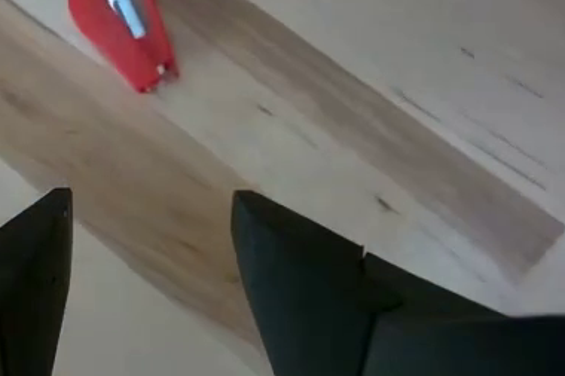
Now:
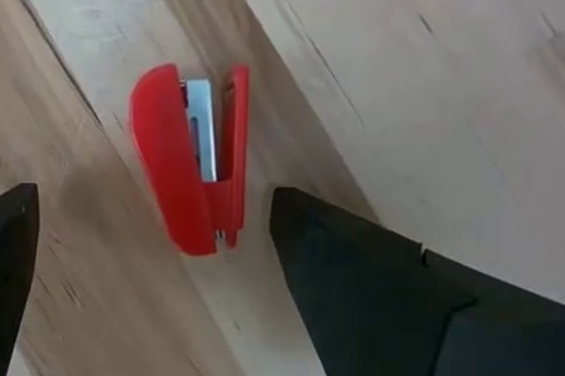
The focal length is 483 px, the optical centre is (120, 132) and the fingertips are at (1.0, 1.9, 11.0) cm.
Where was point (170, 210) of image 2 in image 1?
[122, 67]
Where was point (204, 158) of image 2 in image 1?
[131, 23]
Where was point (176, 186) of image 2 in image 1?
[120, 50]
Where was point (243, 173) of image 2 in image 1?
[160, 21]
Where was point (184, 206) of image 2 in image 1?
[130, 58]
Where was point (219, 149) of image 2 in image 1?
[138, 13]
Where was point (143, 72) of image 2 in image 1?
out of view
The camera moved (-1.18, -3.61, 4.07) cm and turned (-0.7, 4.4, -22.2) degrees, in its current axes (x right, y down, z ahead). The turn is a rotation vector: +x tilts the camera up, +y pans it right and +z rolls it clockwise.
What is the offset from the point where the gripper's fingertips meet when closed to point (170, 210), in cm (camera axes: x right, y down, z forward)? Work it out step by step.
In image 1: (122, 67)
Lens distortion: small
Without the rotation = (122, 67) rotated by (0.7, -4.4, 22.2) degrees = (111, 60)
Disparity in y = 60 - 210 = -150 px
Pixels from centre = 60 - 132 = -72 px
Depth = (focal length * move down - pixels from centre * move ahead) / disparity = (483 * (-3.61) - (-72) * 4.07) / (-150) = (-1743.63 - (-293.04)) / (-150) = -1450.59 / (-150) = 9.7 cm
Right of the camera = (x - centre x) * depth / focal length = (170 - 120) * 9.7 / 483 = 1.0 cm
Down from the camera = (y - centre y) * depth / focal length = (210 - 132) * 9.7 / 483 = 1.6 cm
From the fingertips = (right, down, depth) - fingertips = (1.0, 1.6, 9.7) - (1.0, 1.9, 11.0) = (0.0, -0.3, -1.3) cm
Between the fingers? yes
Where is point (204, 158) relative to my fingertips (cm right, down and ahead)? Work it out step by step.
In image 1: (131, 23)
Lens distortion: small
Without the rotation = (131, 23) rotated by (0.7, -4.4, 22.2) degrees = (136, 22)
Disparity in y = 22 - 158 = -136 px
Pixels from centre = 22 - 132 = -110 px
Depth = (focal length * move down - pixels from centre * move ahead) / disparity = (483 * (-3.61) - (-110) * 4.07) / (-136) = (-1743.63 - (-447.7)) / (-136) = -1295.93 / (-136) = 9.5 cm
Right of the camera = (x - centre x) * depth / focal length = (204 - 120) * 9.5 / 483 = 1.7 cm
Down from the camera = (y - centre y) * depth / focal length = (158 - 132) * 9.5 / 483 = 0.5 cm
From the fingertips = (right, down, depth) - fingertips = (1.7, 0.5, 9.5) - (1.0, 1.9, 11.0) = (0.7, -1.4, -1.5) cm
Between the fingers? no
